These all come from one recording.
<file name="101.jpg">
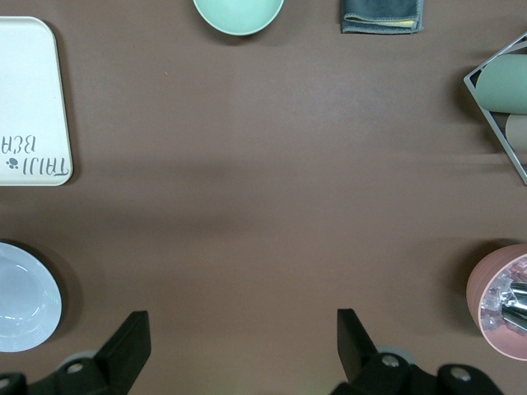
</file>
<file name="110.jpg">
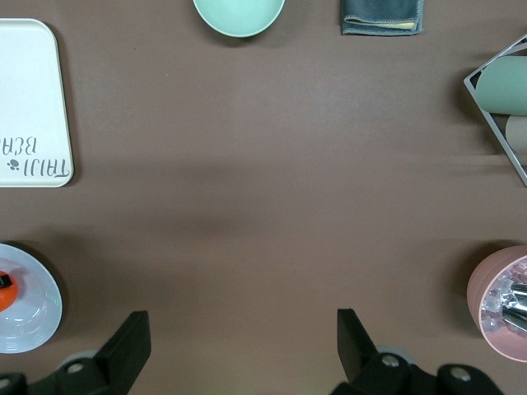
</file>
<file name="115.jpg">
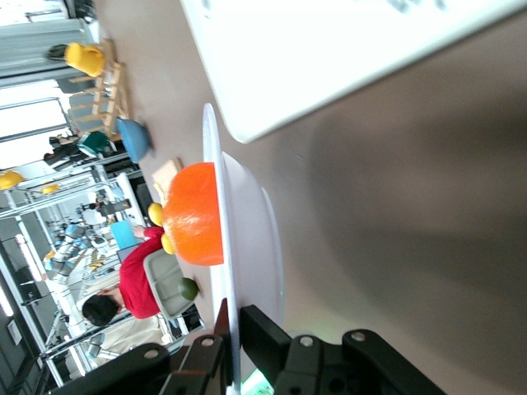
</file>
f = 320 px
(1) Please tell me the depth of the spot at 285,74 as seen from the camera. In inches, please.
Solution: The spot at 285,74 sits about 11.8 inches away.
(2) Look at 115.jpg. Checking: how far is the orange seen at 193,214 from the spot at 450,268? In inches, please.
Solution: Straight line: 7.1 inches.
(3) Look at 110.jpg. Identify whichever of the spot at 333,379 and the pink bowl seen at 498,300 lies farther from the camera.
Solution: It would be the spot at 333,379.
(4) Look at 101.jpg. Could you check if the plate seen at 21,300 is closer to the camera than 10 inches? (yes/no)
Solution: No.
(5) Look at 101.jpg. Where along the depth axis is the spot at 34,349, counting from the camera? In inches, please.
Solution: Estimated at 24.9 inches.
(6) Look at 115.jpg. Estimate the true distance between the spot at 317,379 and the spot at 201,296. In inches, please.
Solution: Estimated: 44.2 inches.
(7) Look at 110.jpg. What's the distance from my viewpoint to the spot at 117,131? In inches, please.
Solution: That's 21.2 inches.
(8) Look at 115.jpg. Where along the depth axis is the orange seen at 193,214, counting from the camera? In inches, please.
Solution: 7.2 inches from the camera.
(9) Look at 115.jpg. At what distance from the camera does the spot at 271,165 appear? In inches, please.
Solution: 15.4 inches or so.
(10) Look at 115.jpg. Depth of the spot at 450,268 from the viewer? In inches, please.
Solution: It's roughly 8.7 inches from the lens.
